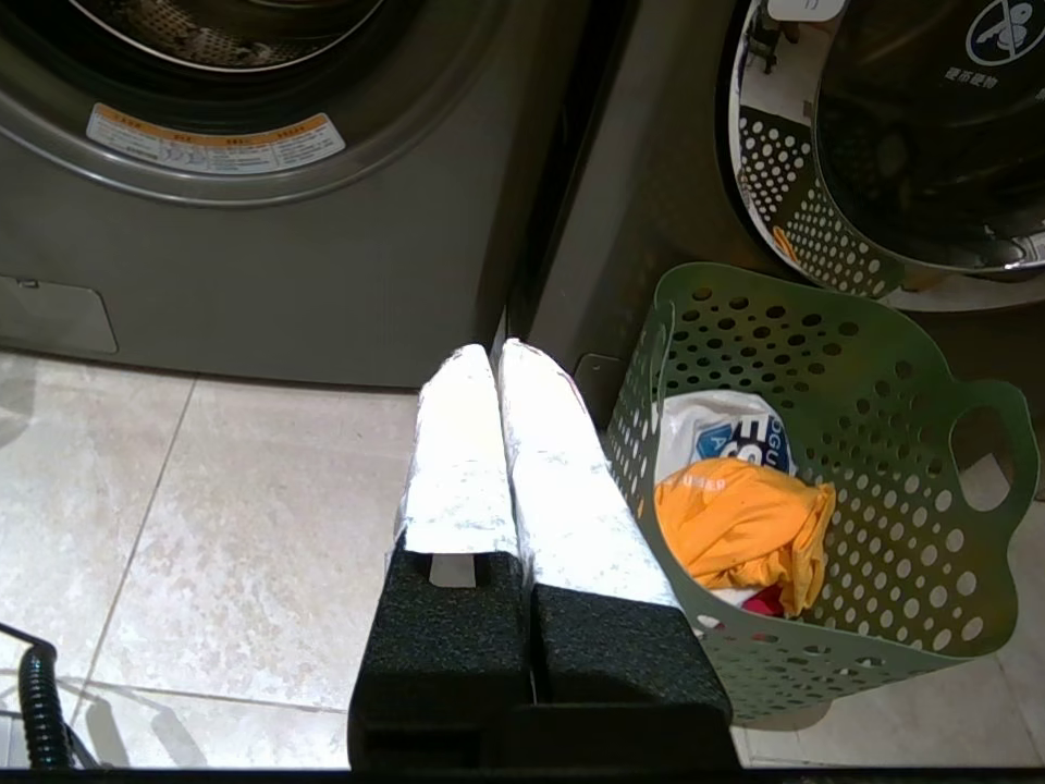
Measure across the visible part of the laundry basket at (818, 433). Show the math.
True size ≈ 38.0 cm
Opposite edges: (774, 279), (890, 682)
Size in the image = √((890 − 774)² + (682 − 279)²) = 419 px
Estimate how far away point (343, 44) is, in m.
0.686
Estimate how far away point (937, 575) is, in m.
0.612
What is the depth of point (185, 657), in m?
0.704
